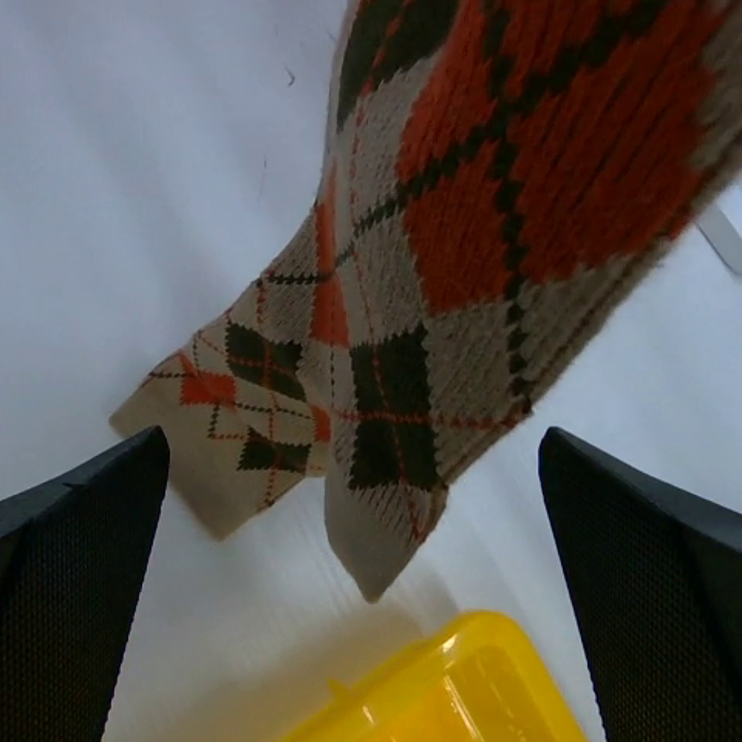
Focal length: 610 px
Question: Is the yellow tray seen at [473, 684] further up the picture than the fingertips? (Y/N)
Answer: N

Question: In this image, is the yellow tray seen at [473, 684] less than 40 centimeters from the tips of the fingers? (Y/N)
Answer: Y

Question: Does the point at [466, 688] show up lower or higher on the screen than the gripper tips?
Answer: lower

